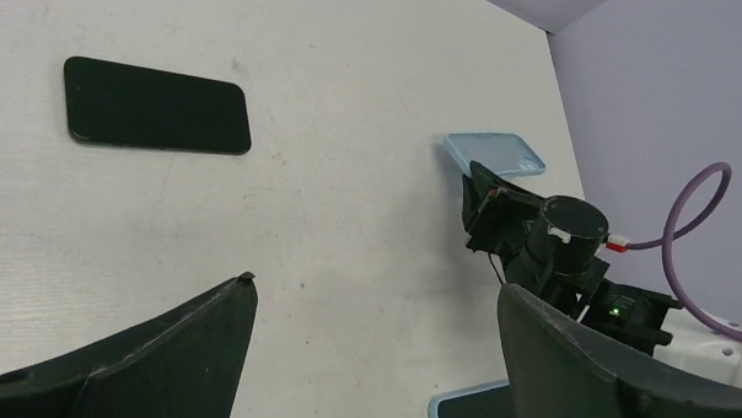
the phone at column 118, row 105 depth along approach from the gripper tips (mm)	246
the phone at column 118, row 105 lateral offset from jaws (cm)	22.1 left
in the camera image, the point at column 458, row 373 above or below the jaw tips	below
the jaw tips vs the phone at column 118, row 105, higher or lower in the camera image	lower
